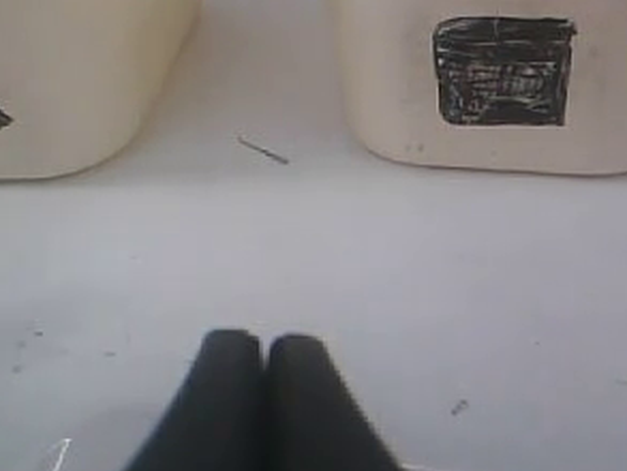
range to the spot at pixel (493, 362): 41.5 cm.
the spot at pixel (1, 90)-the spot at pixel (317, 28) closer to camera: The spot at pixel (1, 90).
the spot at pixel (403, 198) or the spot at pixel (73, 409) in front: The spot at pixel (73, 409).
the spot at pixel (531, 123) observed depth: 48.3 cm.
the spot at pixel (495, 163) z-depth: 50.7 cm.
